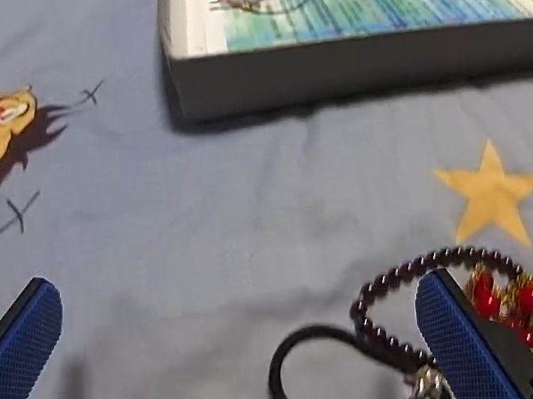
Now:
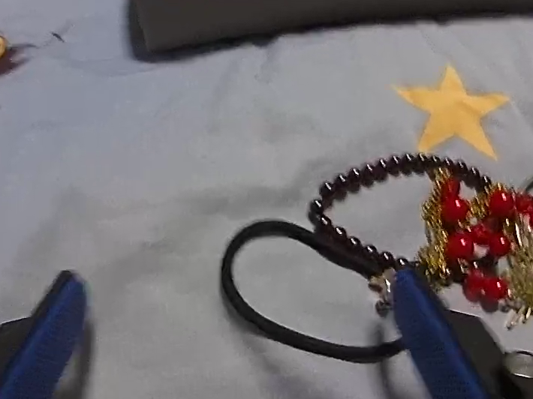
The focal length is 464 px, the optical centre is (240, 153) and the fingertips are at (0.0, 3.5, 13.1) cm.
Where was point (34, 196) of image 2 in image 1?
[86, 300]
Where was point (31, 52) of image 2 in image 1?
[64, 118]
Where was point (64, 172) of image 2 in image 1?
[113, 273]
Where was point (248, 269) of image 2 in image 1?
[294, 373]
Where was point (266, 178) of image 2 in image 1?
[312, 281]
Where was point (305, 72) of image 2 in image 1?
[346, 156]
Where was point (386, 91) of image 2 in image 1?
[426, 176]
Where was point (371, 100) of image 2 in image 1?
[412, 188]
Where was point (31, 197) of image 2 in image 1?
[82, 301]
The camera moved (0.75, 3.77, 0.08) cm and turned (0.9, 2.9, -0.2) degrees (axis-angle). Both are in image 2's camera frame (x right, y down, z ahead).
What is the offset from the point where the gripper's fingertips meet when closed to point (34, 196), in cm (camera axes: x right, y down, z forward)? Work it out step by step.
Same point in image 1: (86, 300)
Lens distortion: too large to triangulate
Depth by eye ≈ 14.3 cm
Right of the camera ≈ -6.8 cm
Down from the camera ≈ 1.4 cm
Offset = (right, down, depth) − fingertips = (-6.8, 1.4, 14.3) − (0.0, 3.5, 13.1) = (-6.8, -2.1, 1.2) cm
Between the fingers? no
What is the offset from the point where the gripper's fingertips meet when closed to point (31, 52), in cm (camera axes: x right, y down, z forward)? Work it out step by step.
Same point in image 1: (64, 118)
Lens distortion: too large to triangulate
Depth by eye ≈ 21.4 cm
Right of the camera ≈ -10.6 cm
Down from the camera ≈ -5.2 cm
Offset = (right, down, depth) − fingertips = (-10.6, -5.2, 21.4) − (0.0, 3.5, 13.1) = (-10.6, -8.7, 8.3) cm
Between the fingers? no
